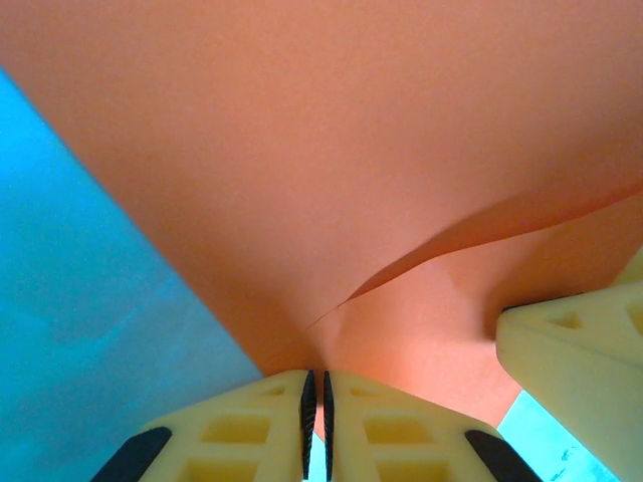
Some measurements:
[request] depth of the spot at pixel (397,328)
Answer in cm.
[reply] roughly 9.7 cm
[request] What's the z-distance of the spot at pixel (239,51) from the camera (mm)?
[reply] roughly 64 mm
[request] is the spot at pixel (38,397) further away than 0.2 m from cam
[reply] no
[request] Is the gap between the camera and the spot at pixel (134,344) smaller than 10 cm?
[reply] yes
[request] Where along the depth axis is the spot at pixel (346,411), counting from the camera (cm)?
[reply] roughly 6.9 cm
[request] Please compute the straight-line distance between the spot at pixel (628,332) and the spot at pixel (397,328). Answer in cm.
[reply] roughly 4.5 cm
